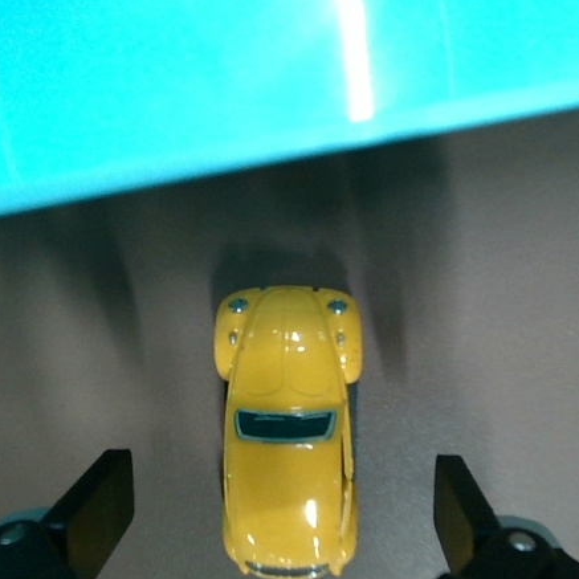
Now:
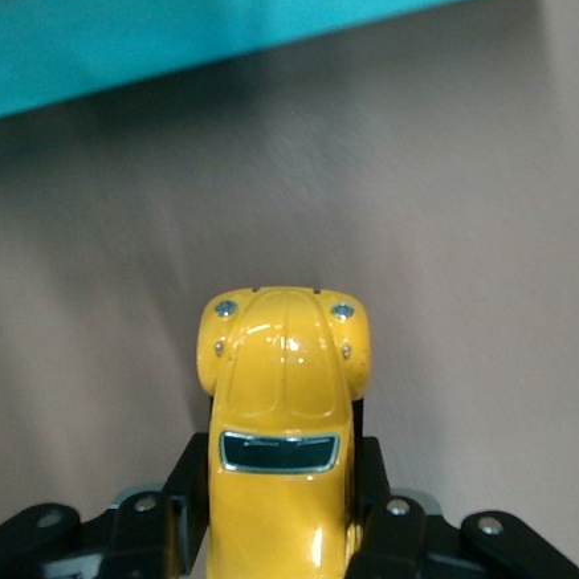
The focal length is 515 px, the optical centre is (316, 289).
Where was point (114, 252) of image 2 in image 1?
[185, 338]
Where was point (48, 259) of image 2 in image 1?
[119, 340]
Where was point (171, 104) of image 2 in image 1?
[252, 197]
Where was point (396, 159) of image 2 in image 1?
[475, 265]
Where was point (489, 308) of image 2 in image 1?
[557, 416]
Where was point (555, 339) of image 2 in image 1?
out of view
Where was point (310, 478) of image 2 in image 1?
moved
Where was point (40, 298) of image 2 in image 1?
[109, 377]
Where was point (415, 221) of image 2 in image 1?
[489, 327]
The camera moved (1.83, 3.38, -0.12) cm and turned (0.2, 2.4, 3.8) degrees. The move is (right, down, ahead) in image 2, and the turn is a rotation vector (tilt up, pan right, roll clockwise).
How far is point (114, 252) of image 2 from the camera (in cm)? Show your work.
Match in image 1: (185, 338)
Lens distortion: small
Without the rotation = (185, 338) rotated by (-0.2, -2.4, -3.8) degrees = (165, 350)
Shift in y = 350 - 252 = 98 px
Pixels from centre = 350 - 289 = 61 px
Depth = (focal length · move down - pixels from centre · move ahead) / shift = (515 · 3.38 - 61 · (-0.12)) / 98 = (1740.7 - (-7.32)) / 98 = 1748.02 / 98 = 17.8 cm
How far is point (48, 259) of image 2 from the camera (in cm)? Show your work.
Match in image 1: (119, 340)
Lens distortion: small
Without the rotation = (119, 340) rotated by (-0.2, -2.4, -3.8) degrees = (98, 357)
Shift in y = 357 - 259 = 98 px
Pixels from centre = 357 - 289 = 68 px
Depth = (focal length · move down - pixels from centre · move ahead) / shift = (515 · 3.38 - 68 · (-0.12)) / 98 = (1740.7 - (-8.16)) / 98 = 1748.86 / 98 = 17.8 cm
